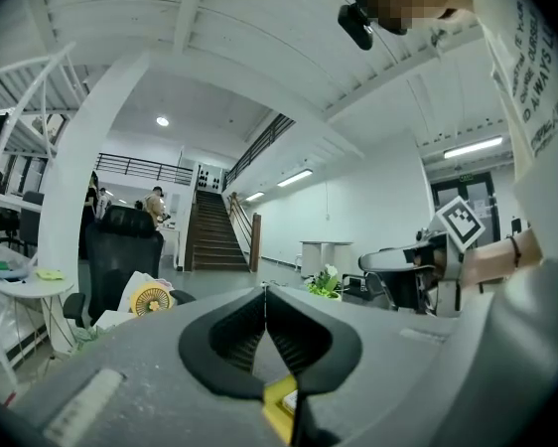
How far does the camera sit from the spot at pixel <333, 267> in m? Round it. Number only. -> 0.5
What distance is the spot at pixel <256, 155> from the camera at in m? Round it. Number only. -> 3.9
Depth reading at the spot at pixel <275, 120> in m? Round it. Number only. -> 3.3
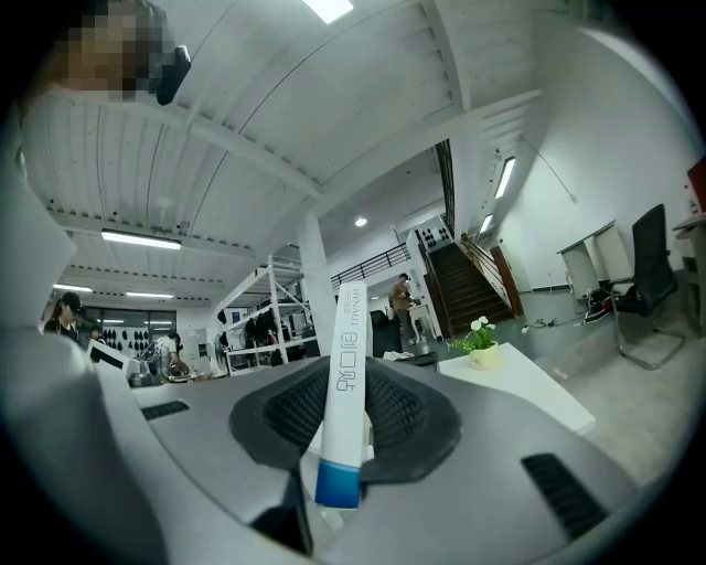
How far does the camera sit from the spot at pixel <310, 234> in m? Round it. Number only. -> 2.1
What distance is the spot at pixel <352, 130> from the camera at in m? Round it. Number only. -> 1.4
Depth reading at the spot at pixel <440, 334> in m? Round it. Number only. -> 2.8
